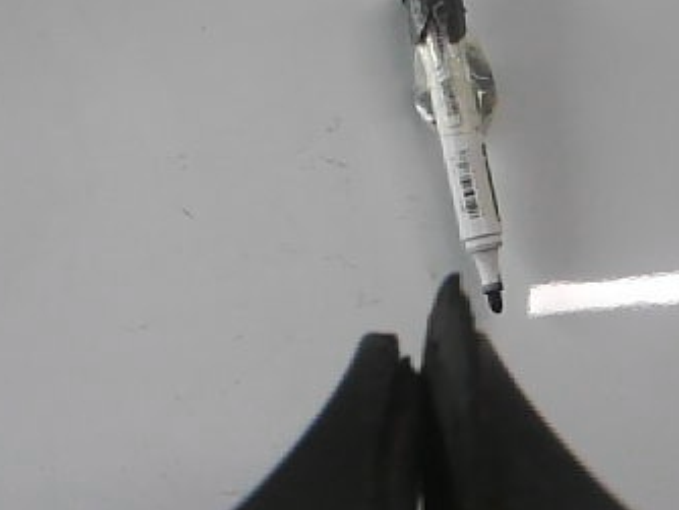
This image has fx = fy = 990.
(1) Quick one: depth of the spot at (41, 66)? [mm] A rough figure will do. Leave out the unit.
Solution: 379
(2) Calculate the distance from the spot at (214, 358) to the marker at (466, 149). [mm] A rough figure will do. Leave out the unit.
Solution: 116
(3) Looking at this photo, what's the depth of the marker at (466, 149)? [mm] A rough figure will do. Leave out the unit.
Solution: 337
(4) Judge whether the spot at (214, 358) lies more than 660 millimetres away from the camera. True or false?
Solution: false
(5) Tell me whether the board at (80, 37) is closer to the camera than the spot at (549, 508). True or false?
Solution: false
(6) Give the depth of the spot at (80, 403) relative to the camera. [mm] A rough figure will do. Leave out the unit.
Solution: 364
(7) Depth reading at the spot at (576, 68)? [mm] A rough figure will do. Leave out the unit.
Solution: 360
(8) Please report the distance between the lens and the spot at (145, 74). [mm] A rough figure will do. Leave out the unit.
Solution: 376
